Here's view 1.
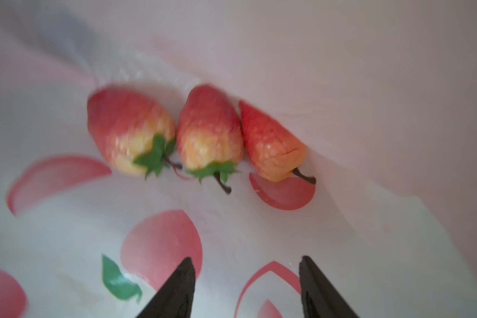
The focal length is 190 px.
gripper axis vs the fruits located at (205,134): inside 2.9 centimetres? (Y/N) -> N
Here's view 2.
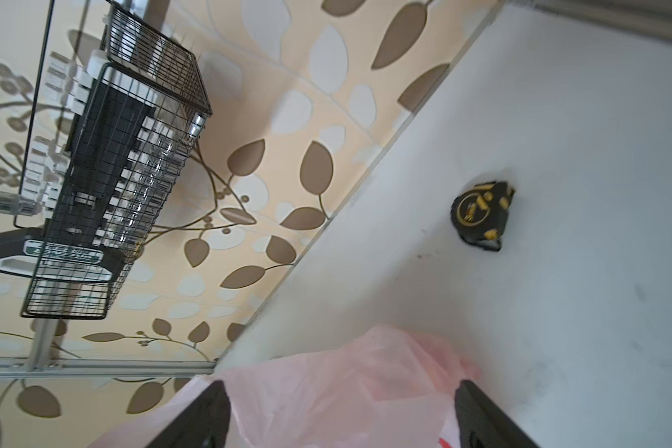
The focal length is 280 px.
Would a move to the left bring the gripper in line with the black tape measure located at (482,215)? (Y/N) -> N
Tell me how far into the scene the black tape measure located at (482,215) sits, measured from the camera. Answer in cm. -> 32.5 centimetres
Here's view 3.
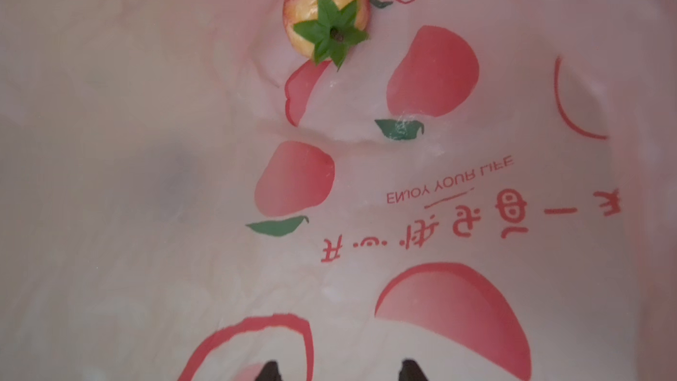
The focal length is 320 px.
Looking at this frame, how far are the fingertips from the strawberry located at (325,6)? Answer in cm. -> 18.8 centimetres
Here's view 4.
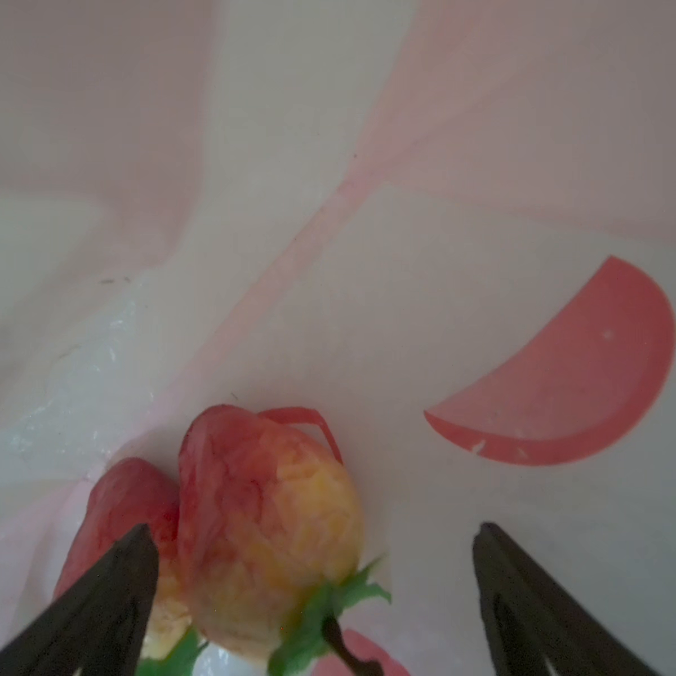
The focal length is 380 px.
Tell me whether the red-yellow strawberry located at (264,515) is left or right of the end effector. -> Left
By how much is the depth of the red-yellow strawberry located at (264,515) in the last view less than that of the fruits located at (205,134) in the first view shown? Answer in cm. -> 6.6 centimetres
